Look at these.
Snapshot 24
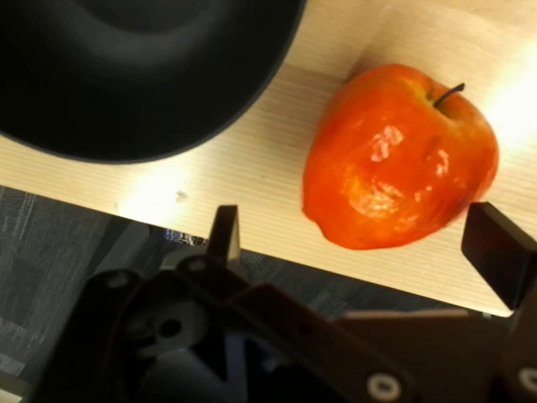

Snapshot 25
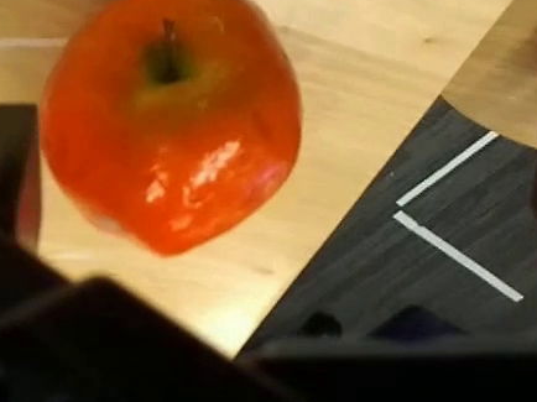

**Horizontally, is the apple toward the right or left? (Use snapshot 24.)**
right

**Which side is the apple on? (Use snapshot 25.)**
left

